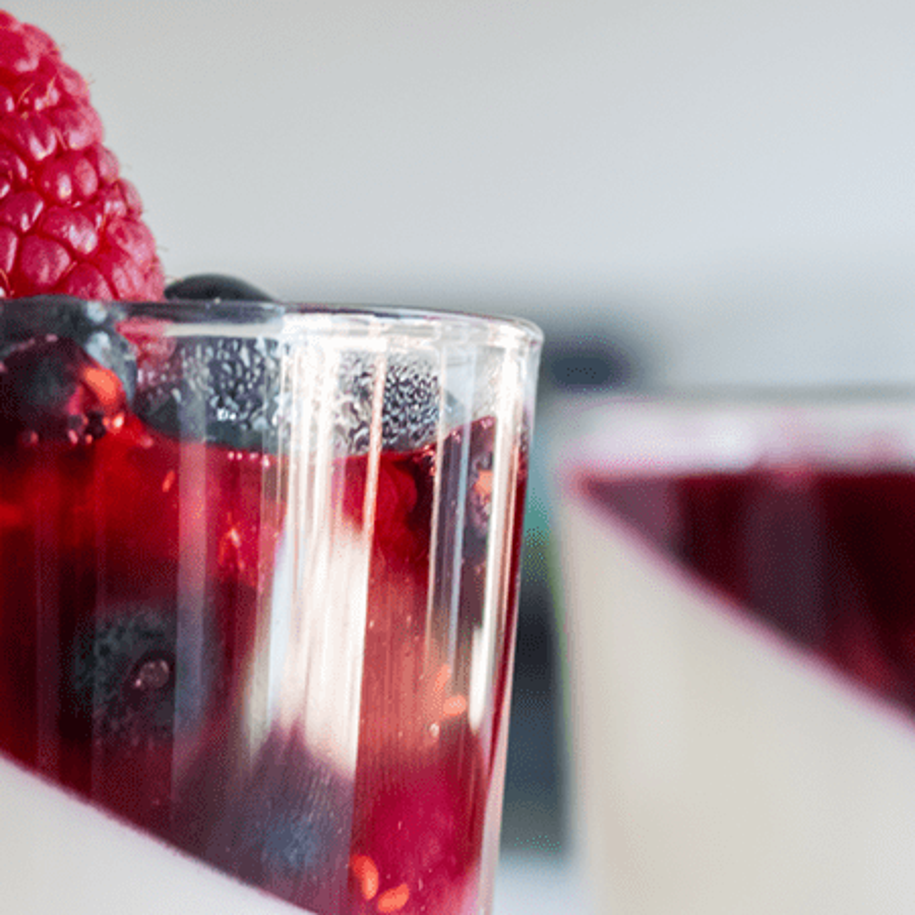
Query: Would you say the blueberry seen at <285, 824> sits under 25 cm away from the camera? Reply YES or NO.
Result: YES
Query: How far back from the lens is the dark berry in jelly seen at <139, 676>? Tell me briefly.
Result: It's roughly 13.1 cm from the lens.
Query: The blueberry seen at <285, 824> is how far from the dark berry in jelly seen at <139, 676>? Tell me briefly.
Result: ~1.8 cm
Query: Report the depth value at the surface at <824, 627>. Tell me briefly.
Result: I'd estimate 15.5 cm.
Query: How far is the surface at <271, 608> from where the picture was taken? Tell me briefly.
Result: The surface at <271, 608> sits about 13.5 cm away.
Query: depth of the surface at <720, 499>
Tell me briefly.
Result: Somewhere near 15.9 cm.
Query: Find the depth of the surface at <210, 639>. Tell me briefly.
Result: Estimated at 13.2 cm.
